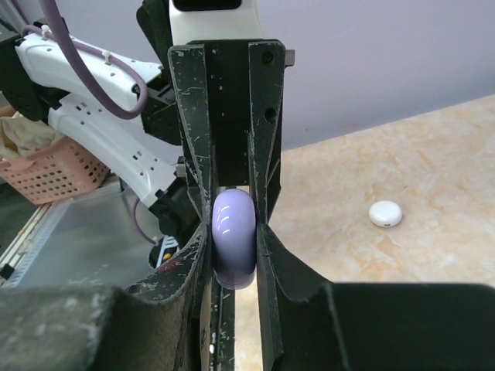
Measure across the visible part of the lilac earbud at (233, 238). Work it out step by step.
Real size: about 4.6 cm
Endpoints: (233, 188), (233, 288)
Apparent size = 288 - 188 = 100 px
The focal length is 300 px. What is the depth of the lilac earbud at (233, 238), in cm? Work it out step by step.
Distance from the camera = focal length * real size / apparent size = 300 * 4.6 / 100 = 13.8 cm
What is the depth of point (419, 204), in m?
0.49
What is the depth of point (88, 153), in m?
0.84
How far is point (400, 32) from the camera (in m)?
0.63
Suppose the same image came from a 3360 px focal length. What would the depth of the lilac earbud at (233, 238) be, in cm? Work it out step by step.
Distance from the camera = focal length * real size / apparent size = 3360 * 4.6 / 100 = 154.6 cm
